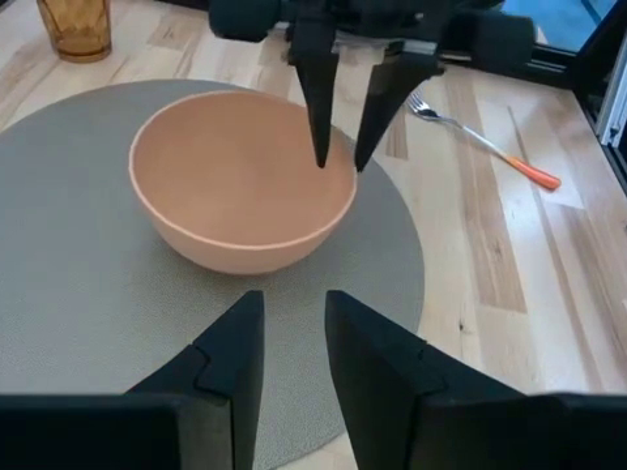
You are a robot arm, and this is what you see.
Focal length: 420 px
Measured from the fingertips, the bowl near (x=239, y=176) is 0.24 m away.
